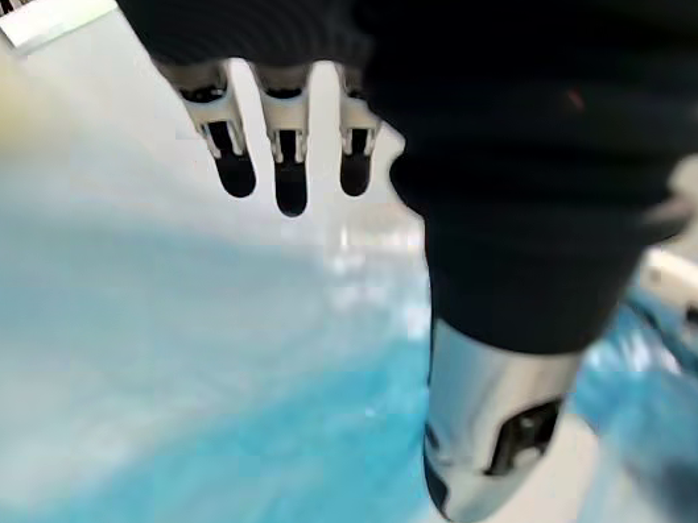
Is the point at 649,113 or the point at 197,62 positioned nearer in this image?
the point at 649,113

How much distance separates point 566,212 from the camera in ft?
0.160

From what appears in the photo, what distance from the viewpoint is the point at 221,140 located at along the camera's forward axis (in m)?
0.161

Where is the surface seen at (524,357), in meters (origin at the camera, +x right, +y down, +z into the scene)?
(0.028, 0.016, 0.065)

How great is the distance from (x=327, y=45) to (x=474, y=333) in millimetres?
53

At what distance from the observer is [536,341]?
0.062m

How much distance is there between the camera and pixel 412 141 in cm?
5.8

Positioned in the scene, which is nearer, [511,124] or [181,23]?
[511,124]

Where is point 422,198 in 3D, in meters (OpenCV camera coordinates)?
(0.011, -0.009, 0.058)

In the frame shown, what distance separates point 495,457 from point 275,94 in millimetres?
123

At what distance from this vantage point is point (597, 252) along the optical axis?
51 mm

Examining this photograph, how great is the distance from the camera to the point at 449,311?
68mm

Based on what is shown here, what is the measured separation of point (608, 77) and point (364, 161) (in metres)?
0.131

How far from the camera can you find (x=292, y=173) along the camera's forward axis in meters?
0.182

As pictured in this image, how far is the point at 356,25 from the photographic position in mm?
59

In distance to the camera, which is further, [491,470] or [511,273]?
[491,470]

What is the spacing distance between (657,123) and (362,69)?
0.143 feet

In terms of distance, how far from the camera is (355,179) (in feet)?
0.601

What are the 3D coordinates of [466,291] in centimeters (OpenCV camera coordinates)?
(1.8, 0.5, 6.2)

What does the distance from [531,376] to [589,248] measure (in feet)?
0.086
